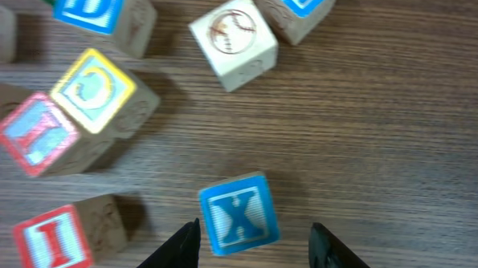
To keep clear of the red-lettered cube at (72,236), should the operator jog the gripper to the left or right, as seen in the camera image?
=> right
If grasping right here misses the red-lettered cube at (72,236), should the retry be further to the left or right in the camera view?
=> left
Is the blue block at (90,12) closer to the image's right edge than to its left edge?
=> no
